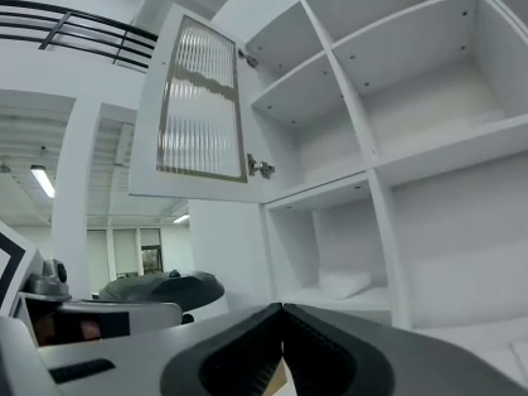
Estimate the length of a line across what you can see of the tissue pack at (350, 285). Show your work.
True size ≈ 11.9 cm
Endpoints: (319, 285), (371, 285)
Size in the image = 371 - 319 = 52 px
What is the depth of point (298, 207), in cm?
52.0
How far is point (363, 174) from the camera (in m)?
0.330
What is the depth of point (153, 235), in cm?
531.5
